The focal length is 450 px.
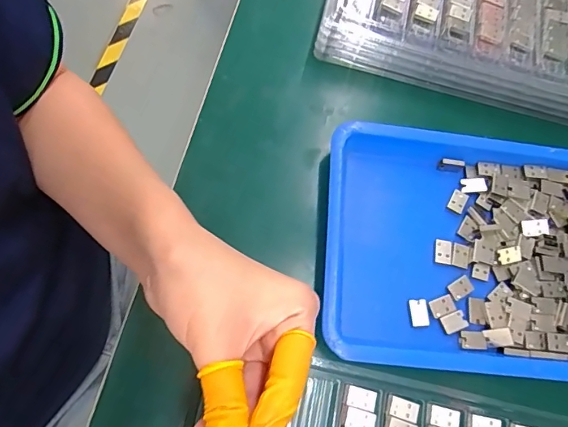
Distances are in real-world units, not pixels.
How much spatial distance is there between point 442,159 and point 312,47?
14.6 centimetres

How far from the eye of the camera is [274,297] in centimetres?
21.8

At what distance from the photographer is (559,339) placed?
1.022 ft

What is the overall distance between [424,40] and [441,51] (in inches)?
0.65

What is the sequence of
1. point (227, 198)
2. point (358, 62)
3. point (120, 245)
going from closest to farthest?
point (120, 245), point (227, 198), point (358, 62)

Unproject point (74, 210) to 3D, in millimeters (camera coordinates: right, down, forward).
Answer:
(-138, -2, 300)

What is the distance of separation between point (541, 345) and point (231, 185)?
0.247 m

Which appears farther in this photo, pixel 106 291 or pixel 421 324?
pixel 106 291

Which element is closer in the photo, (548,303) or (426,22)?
(548,303)

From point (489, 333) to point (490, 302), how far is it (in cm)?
2.2

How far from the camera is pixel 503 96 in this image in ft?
1.251

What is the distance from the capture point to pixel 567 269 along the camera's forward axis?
0.331 metres

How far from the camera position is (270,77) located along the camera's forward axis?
1.214ft

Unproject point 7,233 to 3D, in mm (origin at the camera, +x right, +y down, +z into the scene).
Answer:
(-171, 12, 283)

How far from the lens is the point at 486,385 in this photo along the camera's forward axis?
0.313 meters

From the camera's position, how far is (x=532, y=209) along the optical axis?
34.5cm

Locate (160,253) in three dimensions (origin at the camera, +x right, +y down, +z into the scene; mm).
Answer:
(-60, 19, 224)

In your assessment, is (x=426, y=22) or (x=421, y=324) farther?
(x=426, y=22)

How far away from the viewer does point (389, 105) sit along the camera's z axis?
1.320 feet

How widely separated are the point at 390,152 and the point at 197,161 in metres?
0.150

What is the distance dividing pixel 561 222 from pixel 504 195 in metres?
0.047

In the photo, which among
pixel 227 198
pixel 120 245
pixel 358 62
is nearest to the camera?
pixel 120 245

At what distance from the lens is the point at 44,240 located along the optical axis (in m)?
0.326
